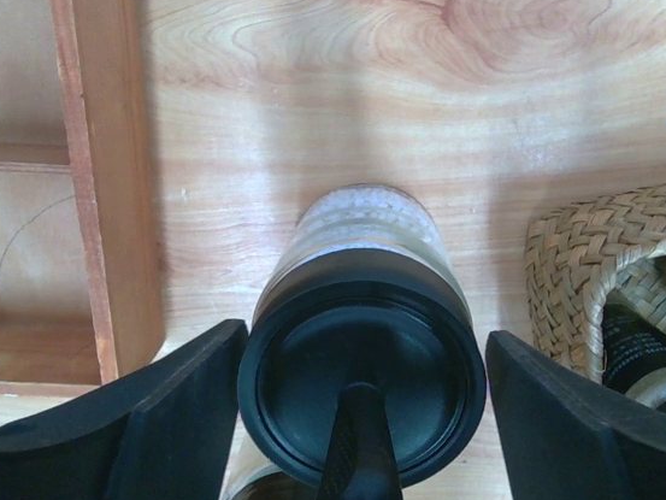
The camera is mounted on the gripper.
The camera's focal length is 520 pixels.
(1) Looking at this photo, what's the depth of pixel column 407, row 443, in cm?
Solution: about 12.7 cm
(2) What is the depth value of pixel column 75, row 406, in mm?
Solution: about 88 mm
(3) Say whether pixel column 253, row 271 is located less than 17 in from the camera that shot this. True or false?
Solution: true
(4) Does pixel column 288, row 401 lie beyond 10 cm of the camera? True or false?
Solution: true
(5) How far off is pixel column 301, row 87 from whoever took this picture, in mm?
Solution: about 209 mm
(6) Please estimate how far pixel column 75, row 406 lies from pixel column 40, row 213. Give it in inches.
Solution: about 6.6 in
